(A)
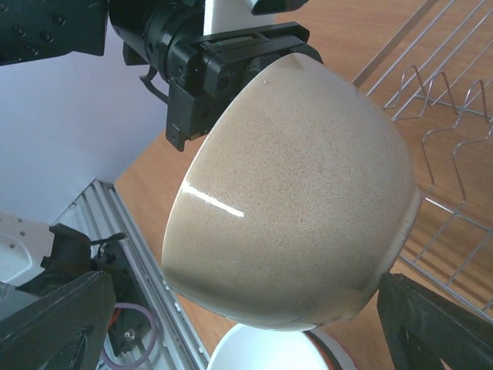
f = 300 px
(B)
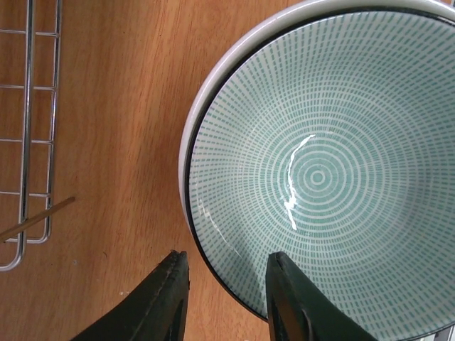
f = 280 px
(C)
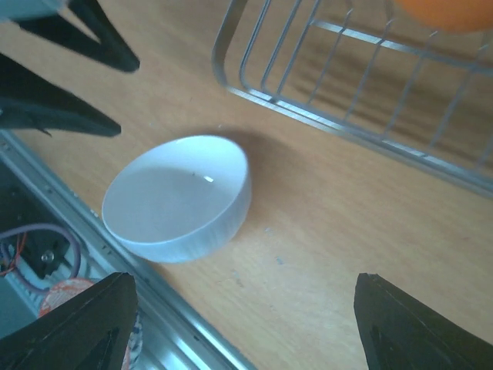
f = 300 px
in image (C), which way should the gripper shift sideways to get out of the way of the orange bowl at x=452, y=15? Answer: Left
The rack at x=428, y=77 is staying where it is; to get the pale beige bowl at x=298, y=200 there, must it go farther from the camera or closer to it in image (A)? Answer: Farther
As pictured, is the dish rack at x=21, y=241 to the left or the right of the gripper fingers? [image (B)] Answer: Left
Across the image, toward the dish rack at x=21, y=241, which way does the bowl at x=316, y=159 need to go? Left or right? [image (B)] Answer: Left
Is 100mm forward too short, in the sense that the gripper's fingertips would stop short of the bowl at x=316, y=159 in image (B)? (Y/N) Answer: N
